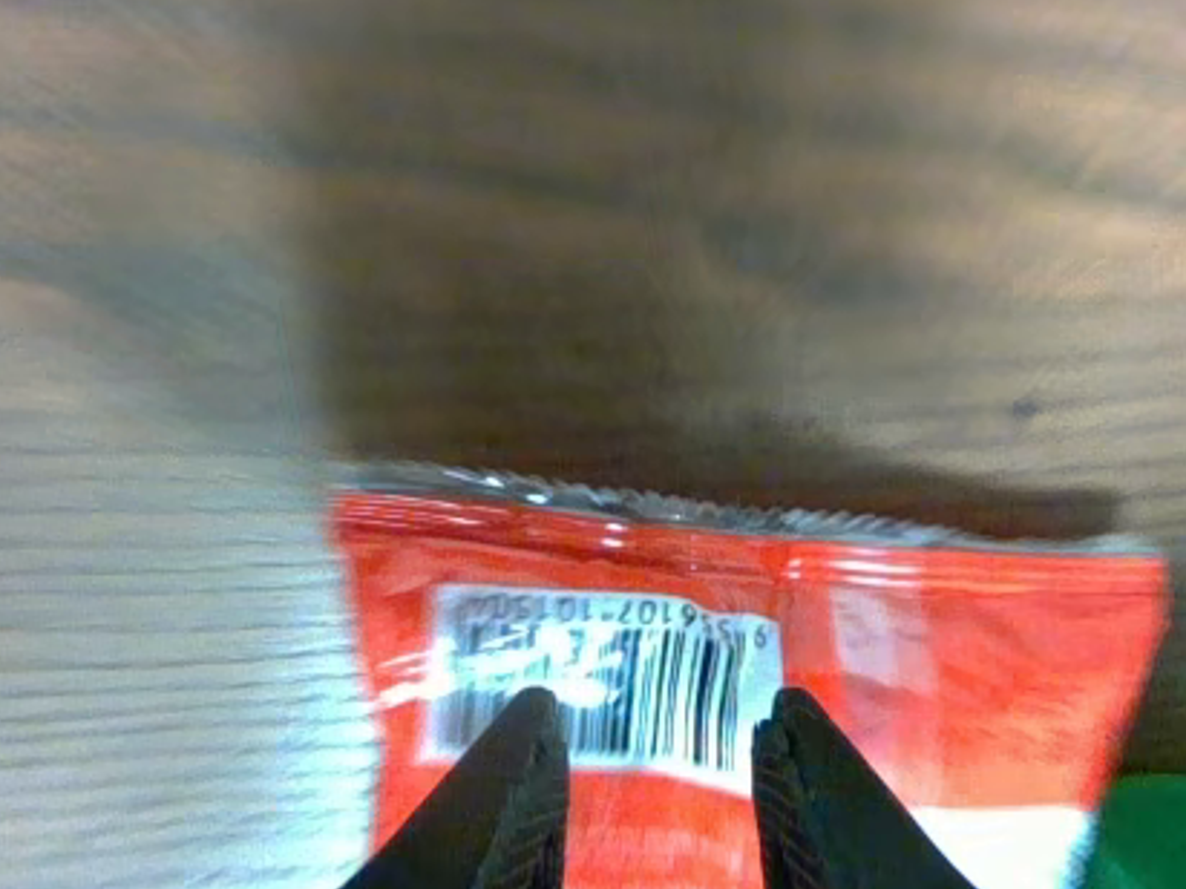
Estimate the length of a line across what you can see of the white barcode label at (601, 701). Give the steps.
Physical size: about 2.1 cm
Edge pixels: (594, 767), (613, 593)
Size in the image = sqrt((613 - 594)^2 + (767 - 593)^2) = 175 px
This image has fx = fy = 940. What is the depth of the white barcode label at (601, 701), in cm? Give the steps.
Depth = focal length * physical size / size in the image = 940 * 2.1 / 175 = 11.3 cm
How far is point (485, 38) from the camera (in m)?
0.12
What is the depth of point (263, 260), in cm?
12.2
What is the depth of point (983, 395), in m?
0.14
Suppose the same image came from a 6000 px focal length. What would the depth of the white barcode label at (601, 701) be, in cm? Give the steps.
Depth = focal length * physical size / size in the image = 6000 * 2.1 / 175 = 72.0 cm
